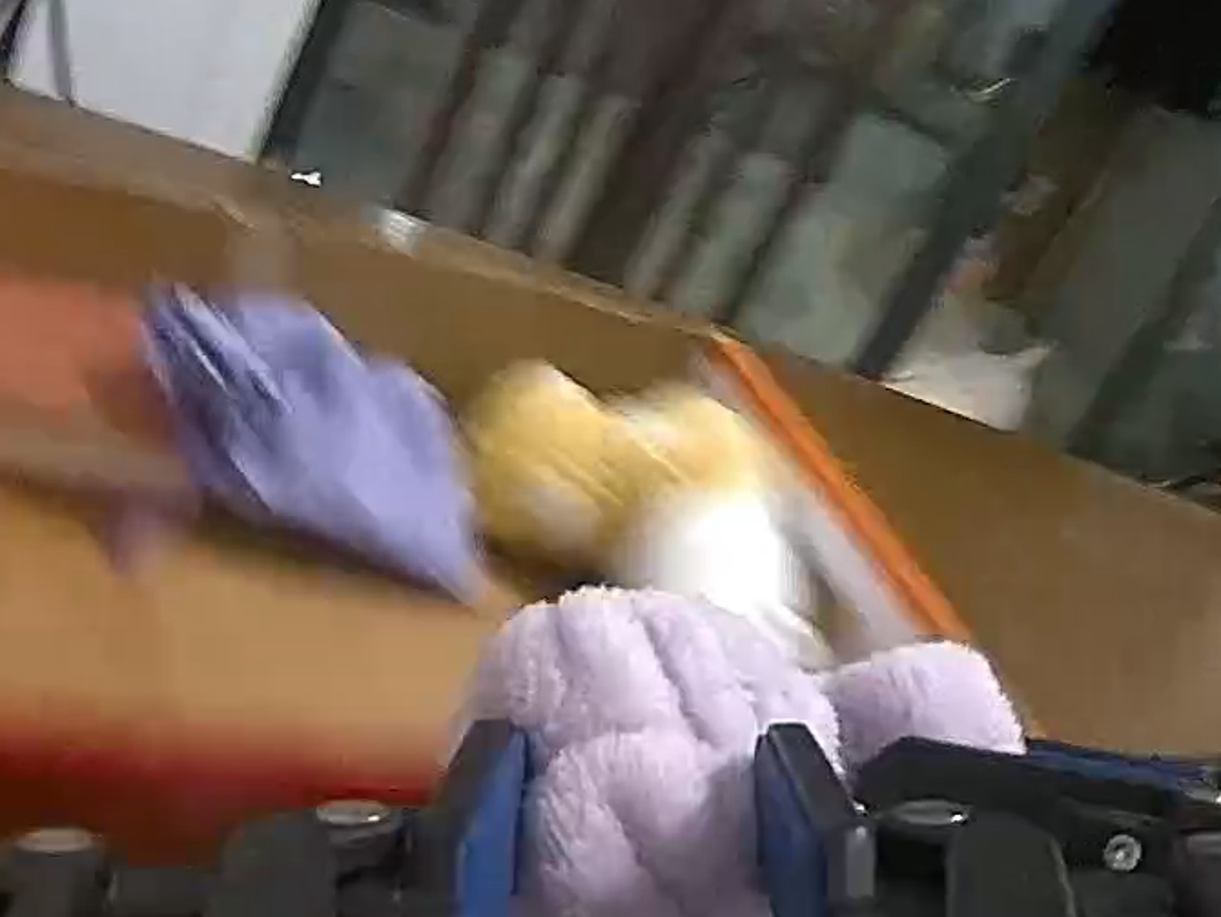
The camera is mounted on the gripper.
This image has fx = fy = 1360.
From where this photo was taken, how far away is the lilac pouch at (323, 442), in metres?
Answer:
0.379 metres
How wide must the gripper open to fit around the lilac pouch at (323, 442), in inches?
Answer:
2.3 inches
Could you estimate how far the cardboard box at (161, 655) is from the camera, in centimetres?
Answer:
33.0 centimetres
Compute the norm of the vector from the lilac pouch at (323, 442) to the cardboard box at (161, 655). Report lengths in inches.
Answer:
3.2 inches
